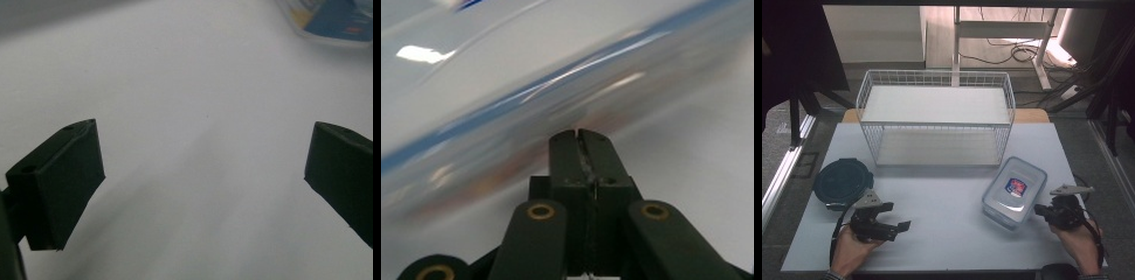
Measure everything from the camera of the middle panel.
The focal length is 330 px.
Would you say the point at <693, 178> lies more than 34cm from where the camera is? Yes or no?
no
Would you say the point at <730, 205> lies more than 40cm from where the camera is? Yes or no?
no
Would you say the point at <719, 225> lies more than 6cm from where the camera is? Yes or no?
yes
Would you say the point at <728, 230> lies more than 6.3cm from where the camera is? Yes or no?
yes
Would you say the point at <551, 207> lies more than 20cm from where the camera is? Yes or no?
no
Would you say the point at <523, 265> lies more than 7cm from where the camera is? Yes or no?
no
